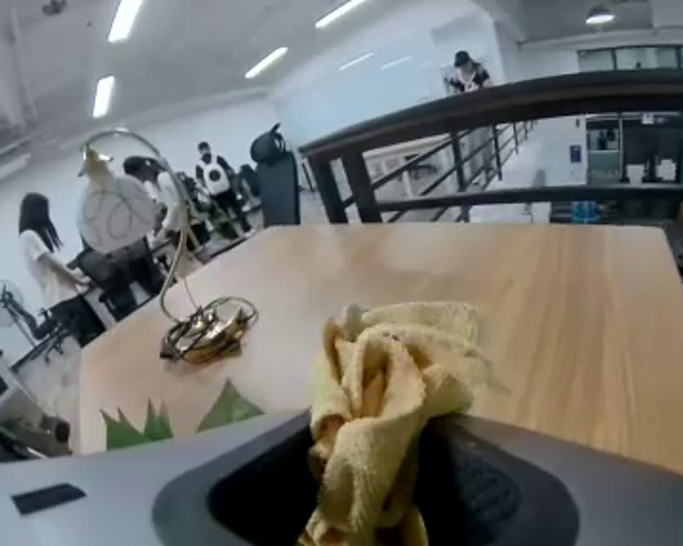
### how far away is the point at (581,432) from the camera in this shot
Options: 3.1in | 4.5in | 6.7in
6.7in

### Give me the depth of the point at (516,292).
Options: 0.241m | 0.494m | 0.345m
0.345m

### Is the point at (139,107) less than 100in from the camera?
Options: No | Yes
No

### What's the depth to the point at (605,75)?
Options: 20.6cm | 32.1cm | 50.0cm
32.1cm

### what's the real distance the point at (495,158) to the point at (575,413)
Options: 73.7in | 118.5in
118.5in

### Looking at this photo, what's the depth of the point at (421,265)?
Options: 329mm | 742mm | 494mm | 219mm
494mm

